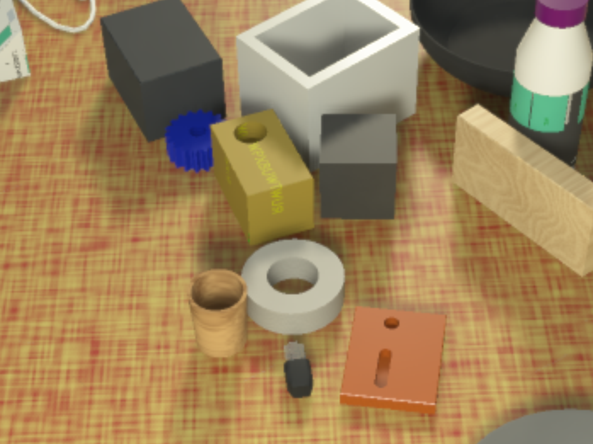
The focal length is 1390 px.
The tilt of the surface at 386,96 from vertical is 0 deg.
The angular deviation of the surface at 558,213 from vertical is 0 deg.
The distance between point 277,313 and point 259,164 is 11 cm.
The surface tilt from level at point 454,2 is 41 deg.
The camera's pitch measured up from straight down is 46 deg.
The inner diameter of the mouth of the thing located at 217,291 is 3 cm.
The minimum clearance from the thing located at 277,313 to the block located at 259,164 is 2 cm.
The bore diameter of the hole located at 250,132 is 2 cm.
